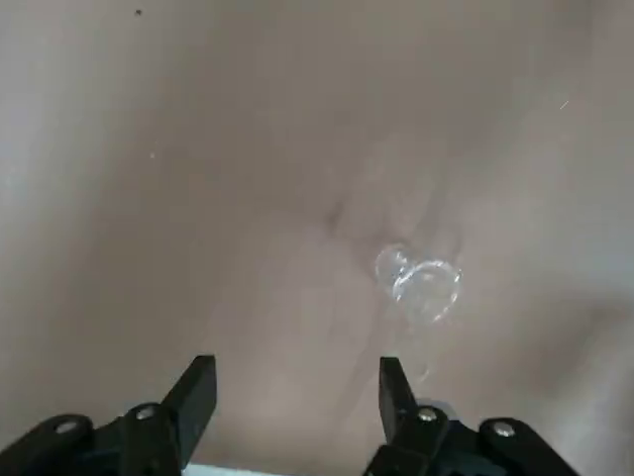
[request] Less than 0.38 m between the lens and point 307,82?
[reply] Yep
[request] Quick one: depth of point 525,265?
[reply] 0.373 m
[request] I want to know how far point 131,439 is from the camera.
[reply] 0.091 m
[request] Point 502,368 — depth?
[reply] 0.403 m
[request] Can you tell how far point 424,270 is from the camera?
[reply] 0.349 m
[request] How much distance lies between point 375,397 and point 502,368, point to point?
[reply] 0.142 m
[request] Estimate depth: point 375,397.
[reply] 0.375 m
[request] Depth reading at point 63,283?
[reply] 0.280 m
